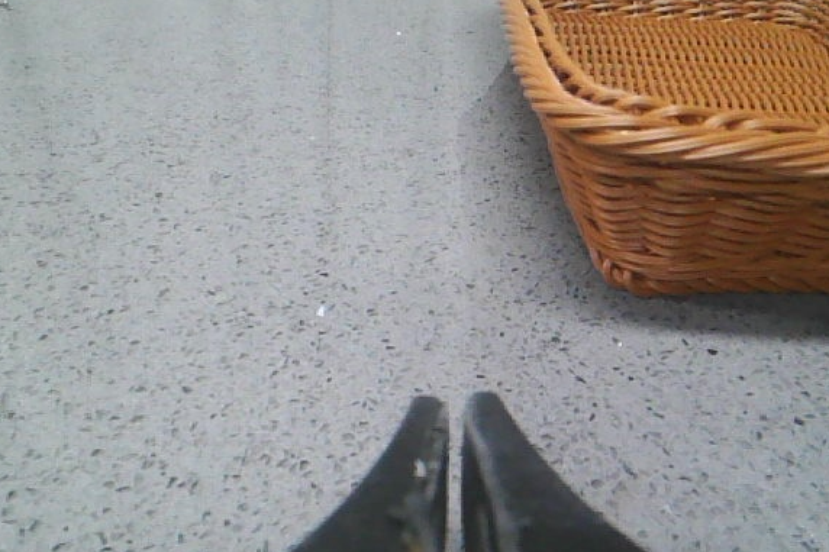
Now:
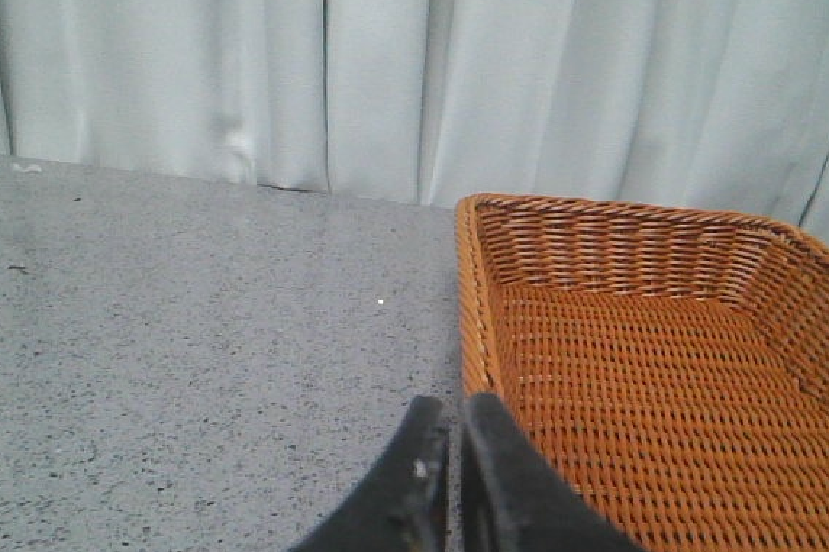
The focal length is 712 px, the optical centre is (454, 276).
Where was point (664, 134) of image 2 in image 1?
out of view
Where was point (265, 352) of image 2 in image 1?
[277, 69]
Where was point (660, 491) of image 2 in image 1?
hidden
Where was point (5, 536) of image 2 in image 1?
[9, 198]
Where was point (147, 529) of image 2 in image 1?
[163, 194]
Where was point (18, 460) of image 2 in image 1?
[18, 143]
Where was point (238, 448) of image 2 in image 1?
[255, 138]
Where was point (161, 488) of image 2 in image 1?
[175, 165]
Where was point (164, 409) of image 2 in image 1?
[172, 108]
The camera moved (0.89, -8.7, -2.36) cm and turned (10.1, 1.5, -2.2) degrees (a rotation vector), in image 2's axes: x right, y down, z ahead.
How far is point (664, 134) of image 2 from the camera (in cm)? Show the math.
In image 1: out of view, so can't triangulate
Depth: about 63.8 cm
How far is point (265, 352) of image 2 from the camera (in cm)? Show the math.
In image 1: (277, 69)
Lens distortion: small
Without the rotation = (277, 69) rotated by (-10.1, -1.5, 2.2) degrees = (269, 192)
Shift in y = 192 - 352 = -160 px
Pixels from centre = 192 - 276 = -84 px
Depth = (focal length * move down - pixels from centre * move ahead) / shift = (712 * (-8.7) - (-84) * (-2.36)) / (-160) = (-6194.4 - 198.24) / (-160) = -6392.64 / (-160) = 40.0 cm
